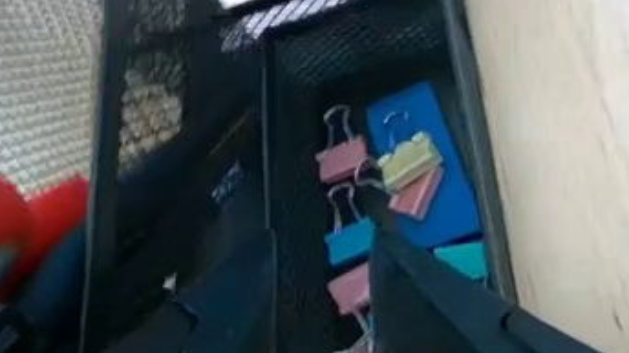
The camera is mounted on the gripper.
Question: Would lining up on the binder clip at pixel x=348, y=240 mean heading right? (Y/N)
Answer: Y

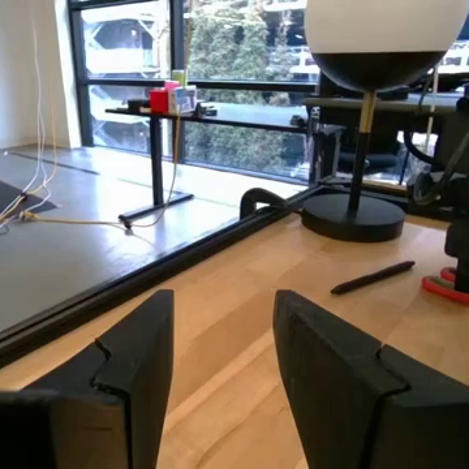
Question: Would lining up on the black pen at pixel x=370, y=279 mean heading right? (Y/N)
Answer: Y

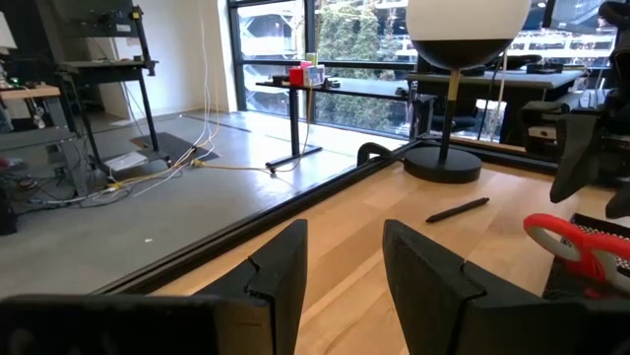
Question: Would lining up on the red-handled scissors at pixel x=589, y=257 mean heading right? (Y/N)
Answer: Y

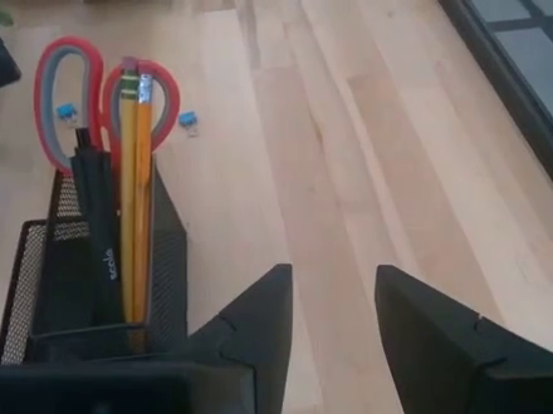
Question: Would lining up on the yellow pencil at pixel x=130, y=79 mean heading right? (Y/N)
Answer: N

